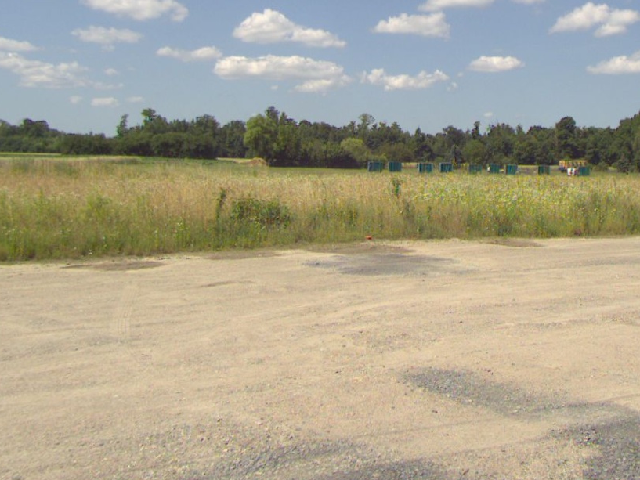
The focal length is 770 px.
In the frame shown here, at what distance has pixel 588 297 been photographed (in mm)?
9594

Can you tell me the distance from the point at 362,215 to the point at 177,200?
4234mm

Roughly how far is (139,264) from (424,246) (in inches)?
225

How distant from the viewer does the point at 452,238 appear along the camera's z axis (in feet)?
55.5

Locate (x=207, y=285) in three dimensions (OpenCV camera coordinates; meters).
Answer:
(-1.48, 0.57, 10.47)

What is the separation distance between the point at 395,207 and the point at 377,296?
8799 mm

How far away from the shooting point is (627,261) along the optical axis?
1335 centimetres

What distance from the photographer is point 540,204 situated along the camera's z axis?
20495 millimetres

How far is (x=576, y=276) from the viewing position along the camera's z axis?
459 inches

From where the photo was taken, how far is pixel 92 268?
1212cm

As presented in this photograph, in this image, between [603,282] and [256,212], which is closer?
[603,282]

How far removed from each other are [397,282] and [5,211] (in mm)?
7787

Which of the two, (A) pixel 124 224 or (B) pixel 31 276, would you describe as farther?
(A) pixel 124 224

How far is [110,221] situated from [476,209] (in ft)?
30.2

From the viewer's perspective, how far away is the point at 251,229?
16.1 metres

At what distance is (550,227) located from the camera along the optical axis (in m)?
19.5

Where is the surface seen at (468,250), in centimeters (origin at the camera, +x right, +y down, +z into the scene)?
(290, 20, 1504)

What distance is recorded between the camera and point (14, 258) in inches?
521

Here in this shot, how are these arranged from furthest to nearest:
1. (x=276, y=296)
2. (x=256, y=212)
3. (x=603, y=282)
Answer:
(x=256, y=212) > (x=603, y=282) > (x=276, y=296)

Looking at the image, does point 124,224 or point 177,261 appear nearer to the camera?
point 177,261

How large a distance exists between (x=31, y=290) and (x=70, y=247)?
4160 millimetres

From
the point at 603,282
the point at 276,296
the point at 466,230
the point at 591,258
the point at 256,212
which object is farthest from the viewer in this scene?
the point at 466,230

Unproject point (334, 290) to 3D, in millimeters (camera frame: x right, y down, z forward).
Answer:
(198, 633, 10240)
